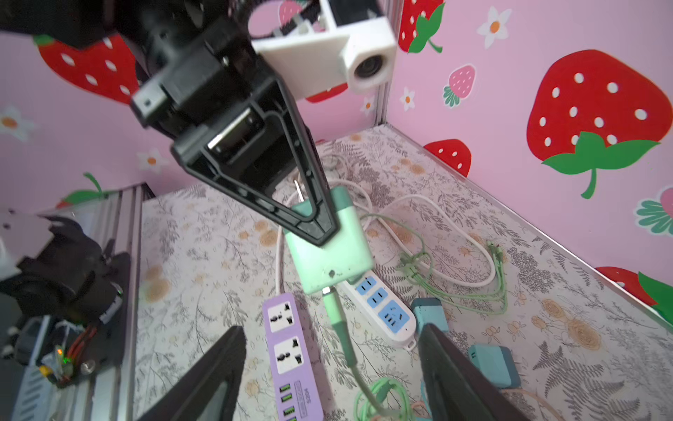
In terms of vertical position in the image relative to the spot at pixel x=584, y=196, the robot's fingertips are further down.
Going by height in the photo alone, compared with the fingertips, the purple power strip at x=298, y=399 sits lower.
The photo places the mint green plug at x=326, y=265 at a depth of 11.3 centimeters.
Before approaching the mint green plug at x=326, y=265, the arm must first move 0.4 centimeters left and 1.4 centimeters up.
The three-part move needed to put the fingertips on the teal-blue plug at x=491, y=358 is 20.6 centimeters right, 21.3 centimeters down and 13.1 centimeters forward.
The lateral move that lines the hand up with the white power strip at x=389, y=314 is 8.1 centimeters right.
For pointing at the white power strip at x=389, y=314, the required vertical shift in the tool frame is down.
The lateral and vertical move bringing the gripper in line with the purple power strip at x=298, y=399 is 4.2 centimeters left and 22.7 centimeters down.
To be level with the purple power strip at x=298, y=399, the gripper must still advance 9.2 centimeters.
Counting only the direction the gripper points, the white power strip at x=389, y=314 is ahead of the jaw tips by 18.2 centimeters.
